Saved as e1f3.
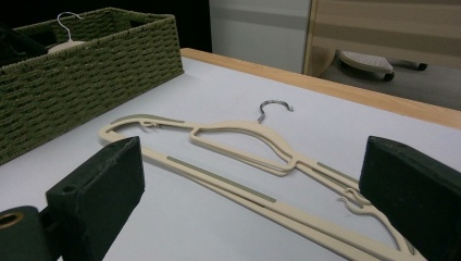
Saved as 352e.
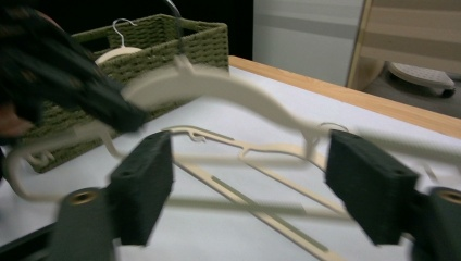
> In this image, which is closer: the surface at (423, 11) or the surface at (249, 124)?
Closer: the surface at (249, 124)
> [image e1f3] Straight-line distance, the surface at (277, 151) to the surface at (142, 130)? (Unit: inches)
Somewhere around 8.3 inches.
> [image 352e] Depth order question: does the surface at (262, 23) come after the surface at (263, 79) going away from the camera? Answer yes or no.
Yes.
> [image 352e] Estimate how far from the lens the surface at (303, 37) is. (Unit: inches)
57.9 inches, roughly.
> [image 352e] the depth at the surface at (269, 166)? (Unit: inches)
Roughly 12.1 inches from the viewpoint.
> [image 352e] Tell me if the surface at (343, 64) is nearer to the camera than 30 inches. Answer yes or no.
No.
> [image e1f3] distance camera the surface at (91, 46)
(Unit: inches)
14.6 inches or so.
